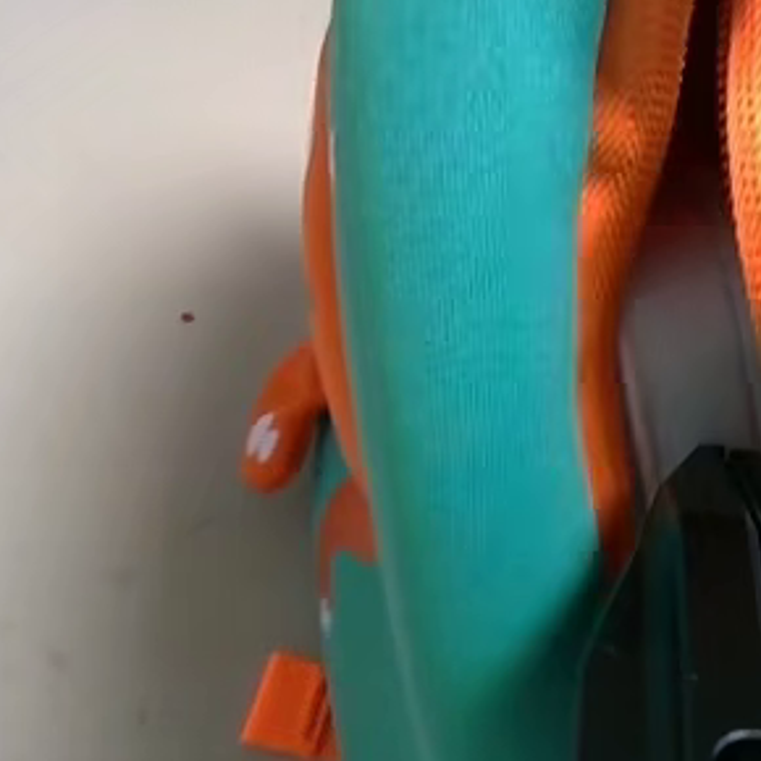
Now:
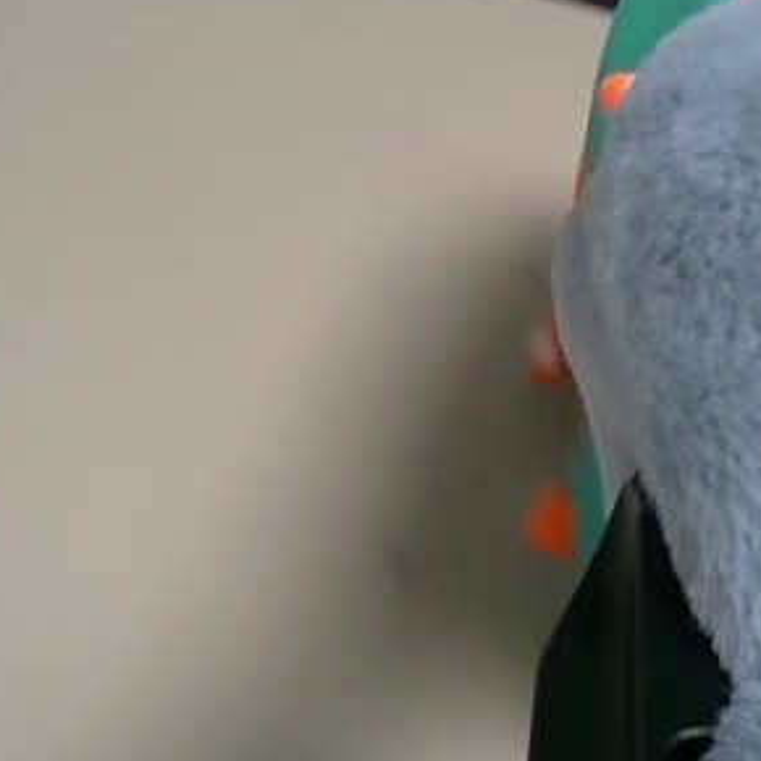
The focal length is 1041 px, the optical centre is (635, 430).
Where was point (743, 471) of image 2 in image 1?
moved
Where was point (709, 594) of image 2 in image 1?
moved
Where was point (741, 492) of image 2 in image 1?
moved
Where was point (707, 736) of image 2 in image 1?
on the gripper
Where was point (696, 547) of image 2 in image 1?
moved
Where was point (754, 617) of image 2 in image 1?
moved
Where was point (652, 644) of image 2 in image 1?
on the gripper
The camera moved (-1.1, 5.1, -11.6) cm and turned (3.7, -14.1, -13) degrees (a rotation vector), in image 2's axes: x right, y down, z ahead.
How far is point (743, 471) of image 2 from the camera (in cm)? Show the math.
Same point in image 1: it moved, so can't triangulate
Depth by eye ≈ 9.4 cm
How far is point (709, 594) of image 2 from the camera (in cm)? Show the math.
Same point in image 1: it moved, so can't triangulate
Depth by eye ≈ 9.4 cm
